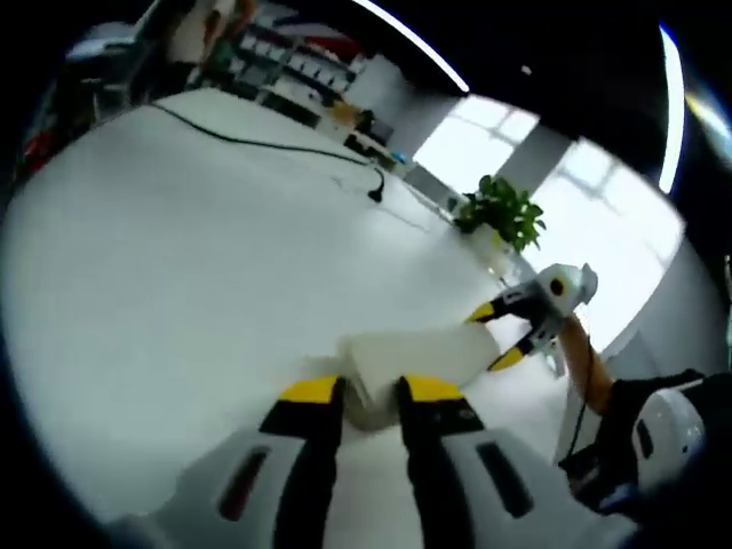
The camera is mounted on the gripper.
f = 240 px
Query: What's the straight distance from the spot at pixel (357, 255) over to the spot at pixel (375, 264)? Give it in cm.
Result: 3.1 centimetres.
Query: Tell me if the spot at pixel (267, 402) is beyond 20 centimetres from the camera.
Result: No.
Query: Say the depth of the spot at pixel (446, 262). Give it in cm.
Result: 58.6 centimetres.
Query: Let me know the depth of the spot at pixel (375, 264). Give it in cm.
Result: 33.5 centimetres.
Query: Distance of the spot at pixel (480, 240) from the lens? Give it in cm.
Result: 88.0 centimetres.
Query: Judging by depth only, is the spot at pixel (357, 255) nearer to the viewer than the spot at pixel (429, 182)?
Result: Yes.
Query: How far from the camera would you say the spot at pixel (271, 279) is? Give it in cm.
Result: 19.6 centimetres.
